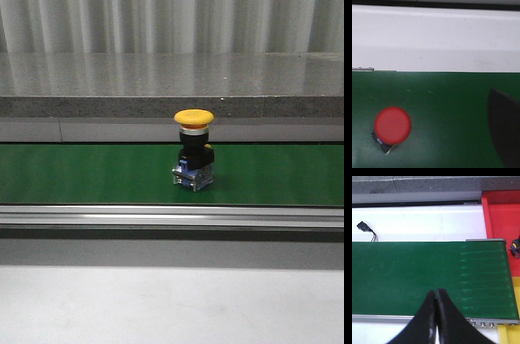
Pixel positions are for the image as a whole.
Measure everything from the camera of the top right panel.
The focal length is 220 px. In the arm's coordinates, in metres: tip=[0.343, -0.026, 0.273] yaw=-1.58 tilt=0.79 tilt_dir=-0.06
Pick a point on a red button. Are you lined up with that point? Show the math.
Red button: pixel (393, 127)
Where the gripper would land if lowered vertically: (398, 139)
Offset right in the image ≈ -0.006 m
Offset up in the image ≈ 0.012 m
Image right, in the arm's axes = (cos(yaw), sin(yaw)) = (cos(-1.58), sin(-1.58)) = (-0.009, -1.000)
Image up, in the arm's axes = (-sin(yaw), cos(yaw)) = (1.000, -0.009)
Move = offset right * image right + offset up * image up = -0.006 * (-0.009, -1.000) + 0.012 * (1.000, -0.009) = (0.012, 0.006) m
Goal = tip + move = (0.343, -0.026) + (0.012, 0.006) = (0.355, -0.020) m
Distance to move = sqrt(0.012^2 + 0.006^2) = 0.013 m
Lined up (within 0.02 m)? 0.013 < 0.02, so yes
